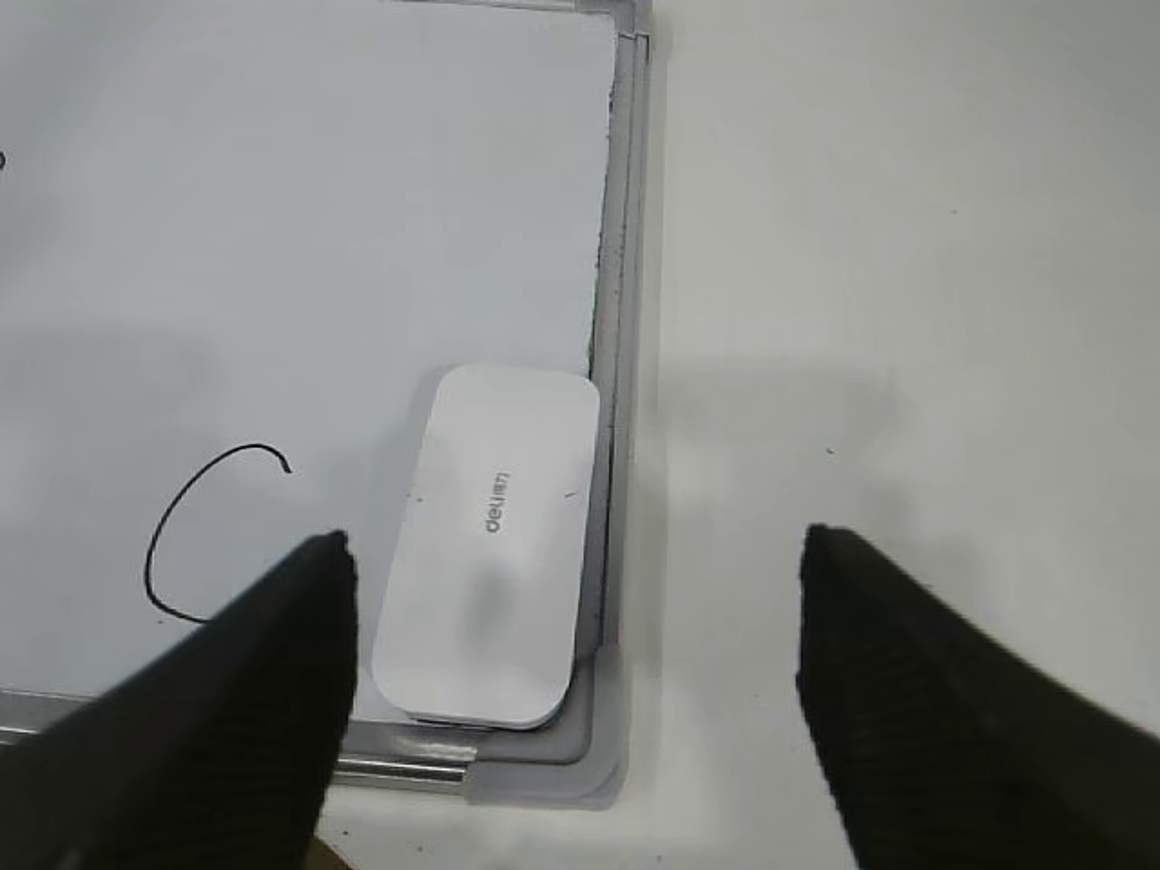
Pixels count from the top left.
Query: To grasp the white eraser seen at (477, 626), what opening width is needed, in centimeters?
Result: 6.0 cm
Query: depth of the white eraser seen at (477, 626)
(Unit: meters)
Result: 0.275 m
